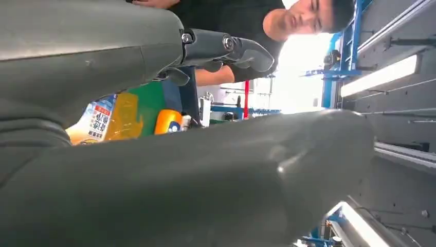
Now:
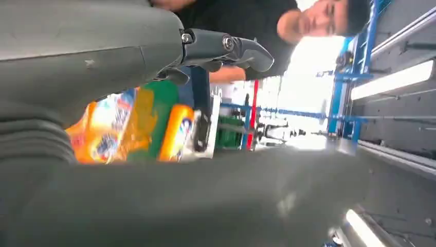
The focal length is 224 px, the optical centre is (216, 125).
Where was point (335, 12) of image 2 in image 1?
[320, 7]
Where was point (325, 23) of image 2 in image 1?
[311, 19]
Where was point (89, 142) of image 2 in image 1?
hidden
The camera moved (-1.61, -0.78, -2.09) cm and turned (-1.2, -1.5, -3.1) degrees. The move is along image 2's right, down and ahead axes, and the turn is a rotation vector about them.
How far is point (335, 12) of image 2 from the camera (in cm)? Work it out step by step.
In image 1: (320, 7)
Lens distortion: small
Corrected for the turn = (320, 7) rotated by (1.2, 1.5, 3.1) degrees = (335, 5)
Disparity in y = 5 − 12 = -7 px, too small to triangulate
Estimated depth ≈ 84.8 cm
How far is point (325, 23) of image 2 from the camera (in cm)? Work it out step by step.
In image 1: (311, 19)
Lens distortion: small
Corrected for the turn = (311, 19) rotated by (1.2, 1.5, 3.1) degrees = (325, 17)
Disparity in y = 17 − 23 = -6 px, too small to triangulate
Estimated depth ≈ 87.8 cm
